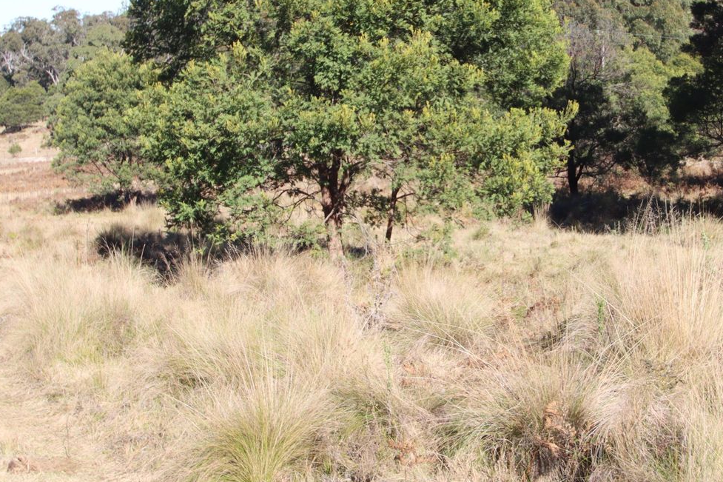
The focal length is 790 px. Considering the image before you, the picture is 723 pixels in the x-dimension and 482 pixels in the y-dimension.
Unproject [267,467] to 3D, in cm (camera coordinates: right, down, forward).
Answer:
(-51, 126, 465)

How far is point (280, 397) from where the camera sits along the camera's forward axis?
16.2ft

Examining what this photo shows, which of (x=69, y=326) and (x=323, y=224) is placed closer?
(x=69, y=326)

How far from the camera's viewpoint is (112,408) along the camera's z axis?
6.19 metres

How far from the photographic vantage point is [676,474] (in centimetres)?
328

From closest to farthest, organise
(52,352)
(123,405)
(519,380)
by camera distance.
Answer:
(519,380), (123,405), (52,352)

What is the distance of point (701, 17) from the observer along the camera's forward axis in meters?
17.1

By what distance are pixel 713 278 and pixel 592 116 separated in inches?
718

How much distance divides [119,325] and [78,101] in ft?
84.4

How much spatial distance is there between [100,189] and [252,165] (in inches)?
865

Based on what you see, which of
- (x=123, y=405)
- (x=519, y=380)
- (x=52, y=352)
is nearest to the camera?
(x=519, y=380)

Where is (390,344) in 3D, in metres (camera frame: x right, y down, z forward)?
(0.23, 0.78, 6.09)

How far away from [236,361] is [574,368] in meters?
2.41

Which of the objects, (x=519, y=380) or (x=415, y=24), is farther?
(x=415, y=24)

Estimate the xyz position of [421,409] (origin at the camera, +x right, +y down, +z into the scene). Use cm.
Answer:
(38, 102, 491)

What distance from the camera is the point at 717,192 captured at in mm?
22481

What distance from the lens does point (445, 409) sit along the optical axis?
4.89 m

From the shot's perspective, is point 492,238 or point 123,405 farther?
point 492,238

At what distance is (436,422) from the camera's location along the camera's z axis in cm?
476

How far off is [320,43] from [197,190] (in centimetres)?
249

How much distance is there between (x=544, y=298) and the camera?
7166 millimetres

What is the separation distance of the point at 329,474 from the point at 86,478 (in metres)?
1.55

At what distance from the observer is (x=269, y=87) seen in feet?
33.1
